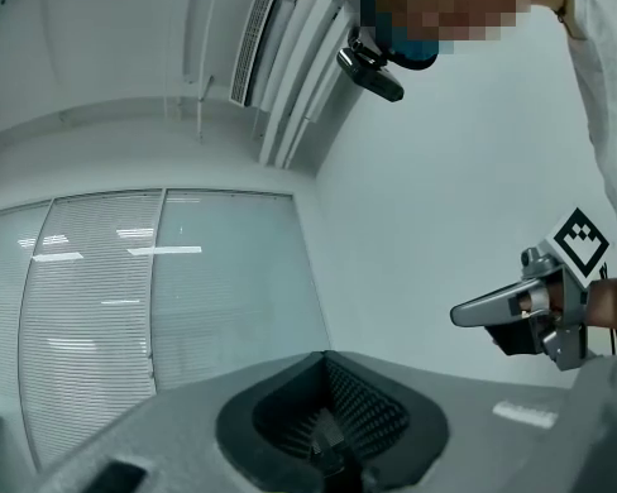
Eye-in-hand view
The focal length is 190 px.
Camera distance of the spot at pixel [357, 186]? about 1.538 m
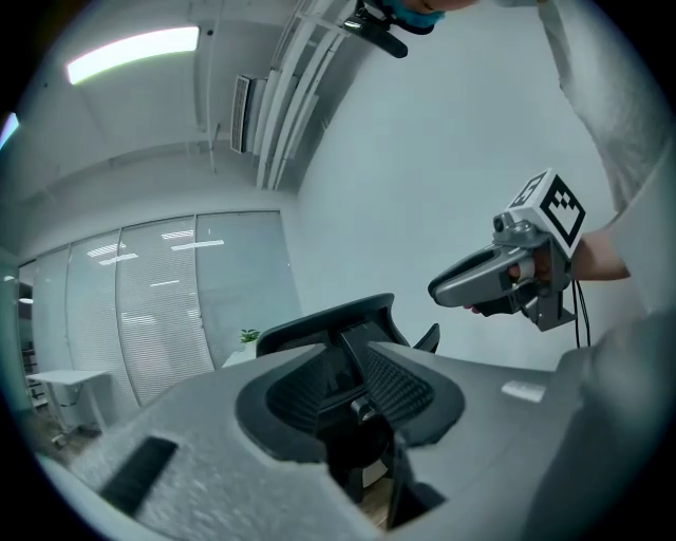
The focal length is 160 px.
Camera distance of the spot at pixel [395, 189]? about 0.902 m
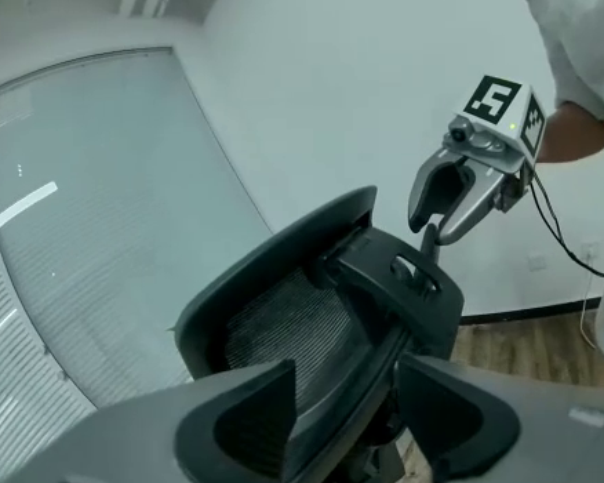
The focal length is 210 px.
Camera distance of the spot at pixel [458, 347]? about 0.961 m
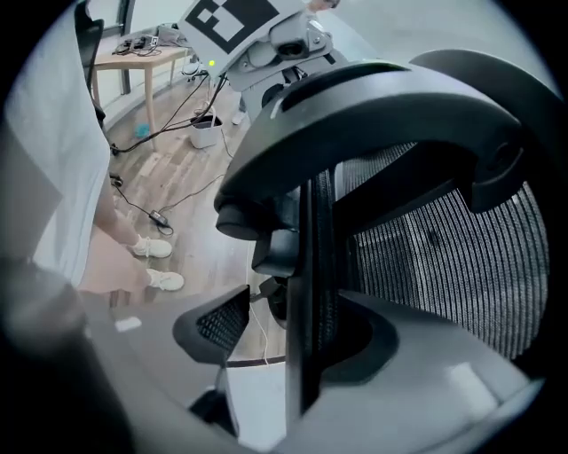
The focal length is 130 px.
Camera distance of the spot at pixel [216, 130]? about 1.027 m
